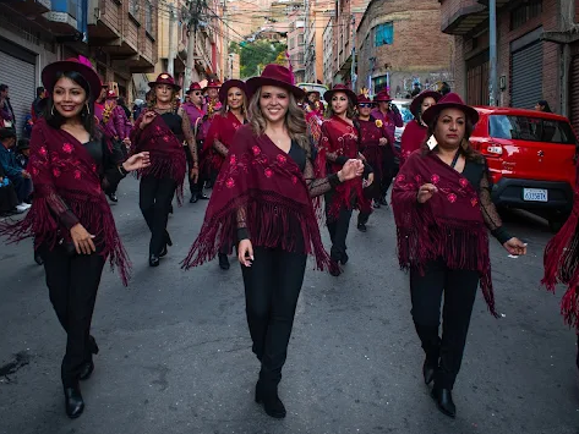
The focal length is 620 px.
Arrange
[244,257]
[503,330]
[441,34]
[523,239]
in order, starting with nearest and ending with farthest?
[244,257] < [503,330] < [523,239] < [441,34]

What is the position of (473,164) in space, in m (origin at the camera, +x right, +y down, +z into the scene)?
(1.02, -0.29, 3.47)

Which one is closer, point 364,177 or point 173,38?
point 364,177

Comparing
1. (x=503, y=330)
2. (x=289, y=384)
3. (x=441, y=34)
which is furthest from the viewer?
(x=441, y=34)

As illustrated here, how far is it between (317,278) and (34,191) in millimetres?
3482

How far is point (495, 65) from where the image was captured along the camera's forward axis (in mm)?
15744

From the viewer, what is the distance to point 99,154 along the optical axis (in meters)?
3.54

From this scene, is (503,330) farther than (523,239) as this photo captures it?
No

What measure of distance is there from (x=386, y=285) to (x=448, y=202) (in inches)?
113

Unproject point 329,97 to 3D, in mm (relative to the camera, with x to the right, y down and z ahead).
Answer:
(468, -1391, 7216)

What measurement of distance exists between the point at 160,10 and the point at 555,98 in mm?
19490

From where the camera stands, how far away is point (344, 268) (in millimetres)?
6778

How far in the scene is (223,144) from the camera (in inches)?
305

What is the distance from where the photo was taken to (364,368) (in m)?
4.07

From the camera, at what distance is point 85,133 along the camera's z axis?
3524mm

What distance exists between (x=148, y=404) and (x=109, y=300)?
224 cm

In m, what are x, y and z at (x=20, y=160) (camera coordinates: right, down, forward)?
(-4.78, -1.00, 10.94)

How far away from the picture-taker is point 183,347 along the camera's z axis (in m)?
4.37

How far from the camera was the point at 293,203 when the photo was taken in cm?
333

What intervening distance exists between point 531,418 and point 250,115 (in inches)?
90.4

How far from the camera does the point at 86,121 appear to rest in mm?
3537

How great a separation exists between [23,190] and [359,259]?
680cm

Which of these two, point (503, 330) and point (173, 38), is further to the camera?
point (173, 38)
